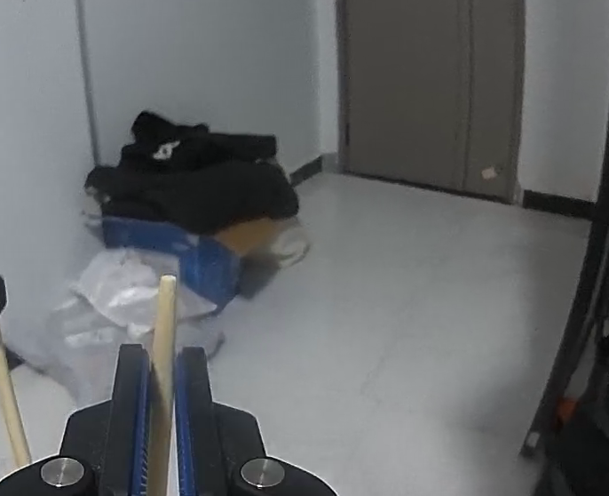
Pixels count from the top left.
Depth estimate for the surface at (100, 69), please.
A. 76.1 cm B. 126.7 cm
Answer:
B
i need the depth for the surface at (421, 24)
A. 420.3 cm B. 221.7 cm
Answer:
B
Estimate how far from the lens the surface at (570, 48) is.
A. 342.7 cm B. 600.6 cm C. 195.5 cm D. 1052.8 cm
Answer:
C
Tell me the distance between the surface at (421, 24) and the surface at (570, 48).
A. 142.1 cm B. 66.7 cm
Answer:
B
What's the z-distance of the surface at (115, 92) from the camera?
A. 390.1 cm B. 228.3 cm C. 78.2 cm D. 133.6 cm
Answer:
D
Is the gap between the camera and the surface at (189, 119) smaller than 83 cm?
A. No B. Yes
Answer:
A
